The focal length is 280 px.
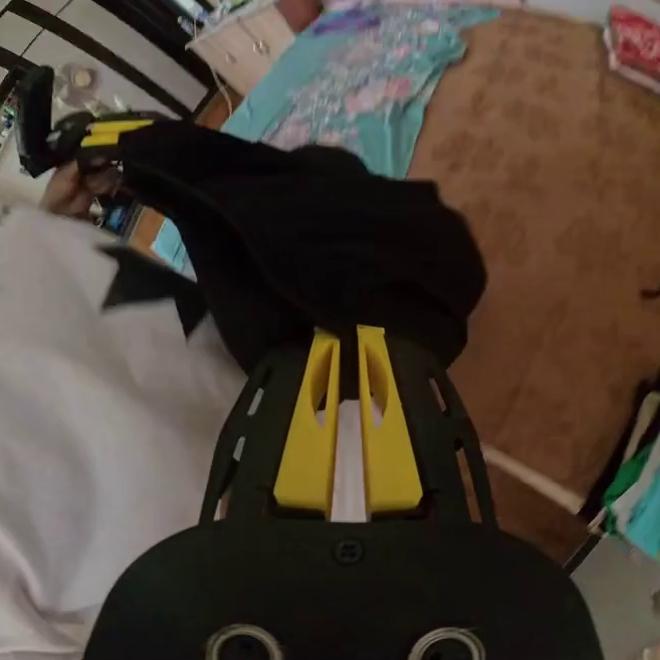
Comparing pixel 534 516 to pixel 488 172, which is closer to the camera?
pixel 534 516

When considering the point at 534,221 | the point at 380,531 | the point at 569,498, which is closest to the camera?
the point at 380,531

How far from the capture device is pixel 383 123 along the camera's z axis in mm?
722

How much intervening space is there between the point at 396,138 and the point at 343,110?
286 mm

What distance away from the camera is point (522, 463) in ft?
1.44

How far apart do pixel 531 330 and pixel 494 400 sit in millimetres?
161

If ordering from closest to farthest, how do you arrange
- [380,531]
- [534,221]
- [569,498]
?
[380,531] → [569,498] → [534,221]

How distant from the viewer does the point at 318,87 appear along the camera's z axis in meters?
0.91

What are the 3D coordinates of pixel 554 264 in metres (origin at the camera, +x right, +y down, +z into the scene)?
(0.473, -0.139, 0.474)

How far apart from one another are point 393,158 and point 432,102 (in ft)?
0.87

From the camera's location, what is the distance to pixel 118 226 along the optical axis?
2.52 meters

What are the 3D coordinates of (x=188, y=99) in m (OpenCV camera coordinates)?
(-1.588, -2.501, 2.260)

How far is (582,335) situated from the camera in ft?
1.40

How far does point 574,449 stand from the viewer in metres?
0.39

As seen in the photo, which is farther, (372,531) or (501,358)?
(501,358)

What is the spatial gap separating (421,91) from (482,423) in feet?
3.18

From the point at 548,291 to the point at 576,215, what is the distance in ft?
0.69

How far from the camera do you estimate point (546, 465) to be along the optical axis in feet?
1.35

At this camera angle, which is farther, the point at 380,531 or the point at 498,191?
the point at 498,191

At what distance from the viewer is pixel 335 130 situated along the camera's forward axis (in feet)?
2.65

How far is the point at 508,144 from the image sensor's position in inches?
21.81

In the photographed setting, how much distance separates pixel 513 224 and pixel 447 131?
35.3 cm

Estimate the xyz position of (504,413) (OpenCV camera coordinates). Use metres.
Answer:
(0.343, 0.165, 0.477)
